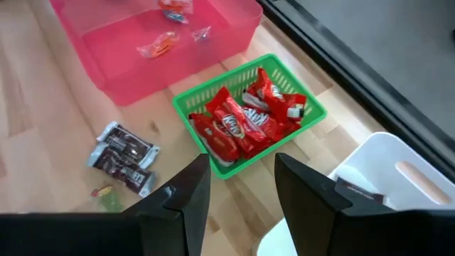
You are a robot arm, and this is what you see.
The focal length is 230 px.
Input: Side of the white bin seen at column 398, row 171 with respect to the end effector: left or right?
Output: The answer is right.
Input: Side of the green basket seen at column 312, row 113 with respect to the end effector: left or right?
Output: The answer is right.
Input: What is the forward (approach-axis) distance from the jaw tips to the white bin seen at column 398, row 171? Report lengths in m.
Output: About 0.123 m, forward only.
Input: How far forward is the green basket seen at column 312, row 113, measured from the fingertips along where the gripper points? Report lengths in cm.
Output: 17.7 cm from the fingertips.
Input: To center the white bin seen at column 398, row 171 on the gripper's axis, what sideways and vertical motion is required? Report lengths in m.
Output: The gripper should go 0.178 m right and 0.078 m down.
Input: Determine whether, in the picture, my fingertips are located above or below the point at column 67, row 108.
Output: The fingertips appear below the point at column 67, row 108 in the picture.
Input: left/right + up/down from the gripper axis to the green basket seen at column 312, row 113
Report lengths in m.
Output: It's 0.095 m right and 0.029 m down.
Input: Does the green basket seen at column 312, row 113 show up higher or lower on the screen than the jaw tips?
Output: In the picture, the green basket seen at column 312, row 113 appears higher than the jaw tips.
